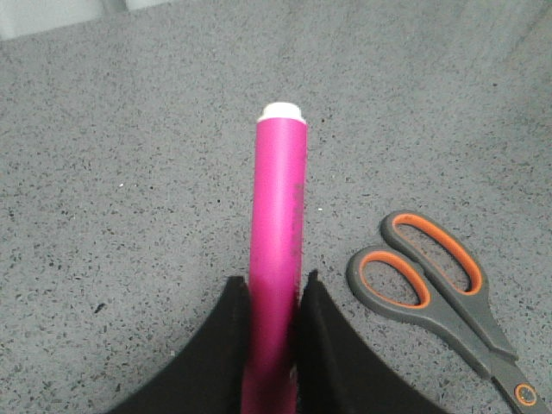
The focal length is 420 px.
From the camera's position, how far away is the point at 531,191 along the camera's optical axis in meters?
0.322

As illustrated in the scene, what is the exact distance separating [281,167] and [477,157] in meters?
0.280

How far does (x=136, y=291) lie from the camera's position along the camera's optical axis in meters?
0.243

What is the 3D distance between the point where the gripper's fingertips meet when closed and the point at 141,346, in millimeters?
138

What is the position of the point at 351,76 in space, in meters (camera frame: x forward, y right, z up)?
(0.390, 0.068, 0.104)

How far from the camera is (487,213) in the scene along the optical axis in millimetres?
306

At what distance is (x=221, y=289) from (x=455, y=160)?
20.9 cm

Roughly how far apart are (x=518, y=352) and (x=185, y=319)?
0.620 ft

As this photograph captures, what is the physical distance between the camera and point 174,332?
23.1cm

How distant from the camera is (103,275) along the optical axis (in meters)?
0.246

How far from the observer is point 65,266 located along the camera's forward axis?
0.247 metres

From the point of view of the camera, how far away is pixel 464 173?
0.328m

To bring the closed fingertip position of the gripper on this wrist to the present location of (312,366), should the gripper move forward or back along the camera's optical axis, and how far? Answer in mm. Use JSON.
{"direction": "back", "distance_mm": 30}

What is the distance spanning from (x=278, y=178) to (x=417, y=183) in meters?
0.231

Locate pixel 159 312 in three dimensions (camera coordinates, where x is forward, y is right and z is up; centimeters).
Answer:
(23.6, -6.5, -6.8)

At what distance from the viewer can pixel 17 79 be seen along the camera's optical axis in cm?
34.0

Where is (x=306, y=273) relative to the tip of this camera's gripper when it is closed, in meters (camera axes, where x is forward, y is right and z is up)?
(0.145, 0.019, -0.019)

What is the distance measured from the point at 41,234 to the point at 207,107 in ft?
0.501

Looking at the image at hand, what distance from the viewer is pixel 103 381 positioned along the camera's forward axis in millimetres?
212

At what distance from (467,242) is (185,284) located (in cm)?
18.8

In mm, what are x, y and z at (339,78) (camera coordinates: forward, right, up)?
(387, 57, 102)

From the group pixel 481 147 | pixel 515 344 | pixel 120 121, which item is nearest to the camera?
pixel 515 344

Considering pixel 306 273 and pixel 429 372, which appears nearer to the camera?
pixel 429 372

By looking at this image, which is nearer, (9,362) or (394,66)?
(9,362)

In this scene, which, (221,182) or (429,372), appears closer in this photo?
(429,372)

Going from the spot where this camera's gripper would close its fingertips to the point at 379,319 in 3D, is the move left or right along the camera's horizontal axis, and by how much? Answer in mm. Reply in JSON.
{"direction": "right", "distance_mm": 60}

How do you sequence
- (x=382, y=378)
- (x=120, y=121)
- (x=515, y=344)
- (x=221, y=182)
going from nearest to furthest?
(x=382, y=378), (x=515, y=344), (x=221, y=182), (x=120, y=121)
